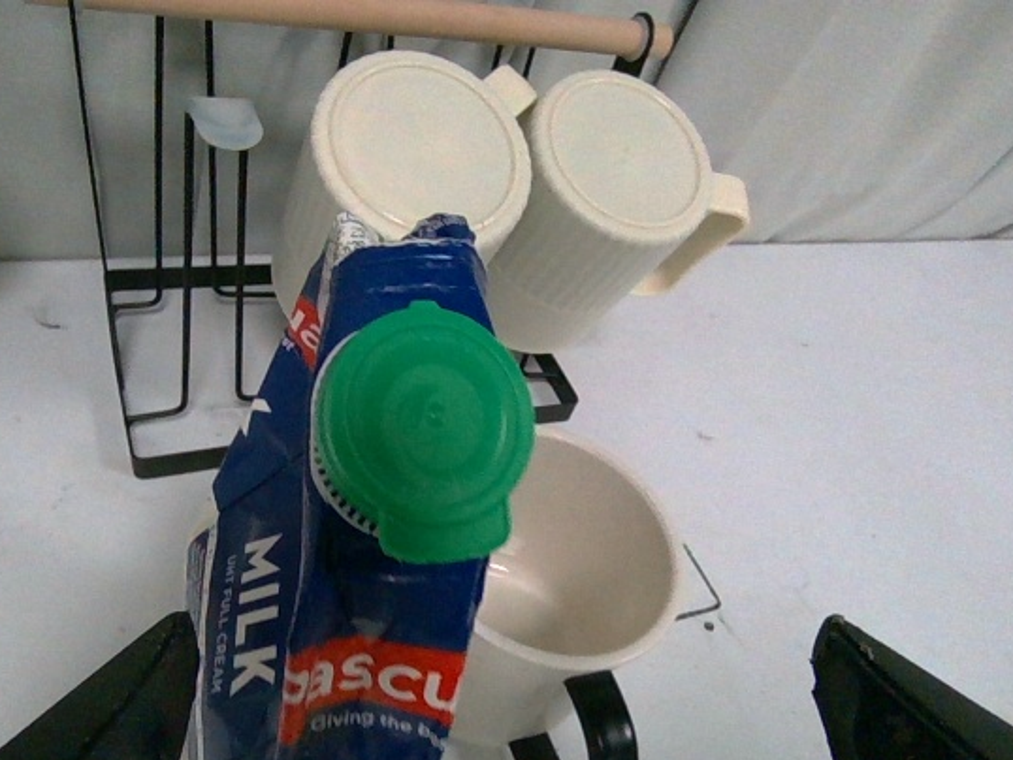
The green cap is roughly 3 centimeters across.
